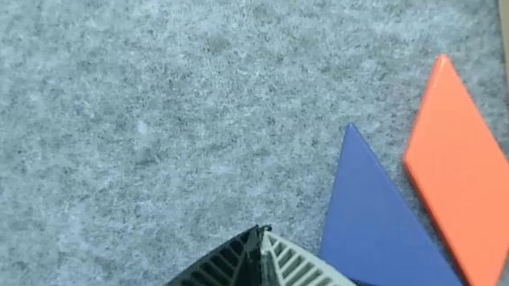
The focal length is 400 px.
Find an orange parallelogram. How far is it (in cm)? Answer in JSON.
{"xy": [473, 195], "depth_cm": 11.4}
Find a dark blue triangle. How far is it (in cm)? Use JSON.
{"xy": [376, 241], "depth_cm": 11.7}
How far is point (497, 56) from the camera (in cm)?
12.4
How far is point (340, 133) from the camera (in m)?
0.130
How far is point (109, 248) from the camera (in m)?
0.139
